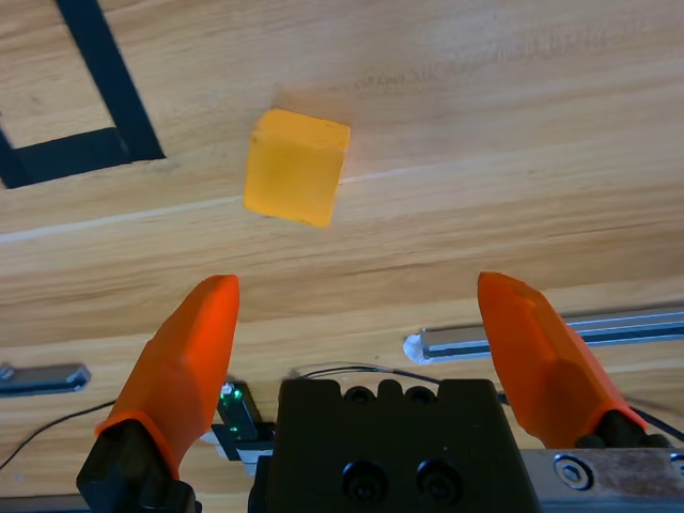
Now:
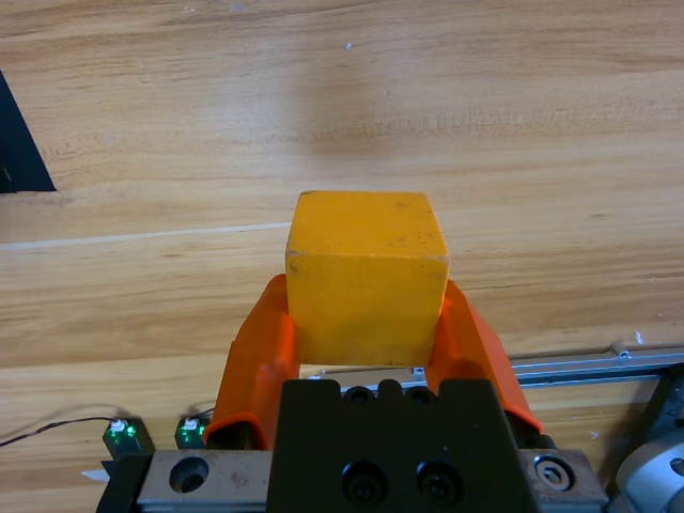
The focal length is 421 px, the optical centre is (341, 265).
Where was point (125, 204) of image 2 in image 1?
[228, 166]
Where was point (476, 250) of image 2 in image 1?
[591, 187]
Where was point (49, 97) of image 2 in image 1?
[158, 64]
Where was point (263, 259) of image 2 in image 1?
[362, 212]
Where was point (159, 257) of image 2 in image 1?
[261, 217]
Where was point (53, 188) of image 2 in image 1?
[163, 155]
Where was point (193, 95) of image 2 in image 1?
[291, 44]
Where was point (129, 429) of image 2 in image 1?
[236, 392]
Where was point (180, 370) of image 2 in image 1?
[281, 333]
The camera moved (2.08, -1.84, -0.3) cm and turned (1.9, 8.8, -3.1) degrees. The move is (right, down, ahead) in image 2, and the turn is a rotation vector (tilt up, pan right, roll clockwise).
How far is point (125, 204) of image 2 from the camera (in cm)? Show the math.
Same point in image 1: (228, 166)
Lens distortion: small
With the camera's turn undone = (228, 166) rotated by (-1.9, -8.8, 3.1) degrees = (162, 168)
Disparity in x = 162 - 125 = 37 px
Pixels from centre = 162 - 341 = -179 px
Depth = (focal length * move right - pixels from centre * move ahead) / disparity = (421 * 2.08 - (-179) * (-0.3)) / 37 = (875.68 - 53.7) / 37 = 821.98 / 37 = 22.2 cm
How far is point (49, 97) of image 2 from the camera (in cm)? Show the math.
Same point in image 1: (158, 64)
Lens distortion: small
With the camera's turn undone = (158, 64) rotated by (-1.9, -8.8, 3.1) degrees = (91, 53)
Disparity in y = 53 - 97 = -44 px
Pixels from centre = 53 - 265 = -212 px
Depth = (focal length * move down - pixels from centre * move ahead) / disparity = (421 * (-1.84) - (-212) * (-0.3)) / (-44) = (-774.64 - 63.6) / (-44) = -838.24 / (-44) = 19.1 cm
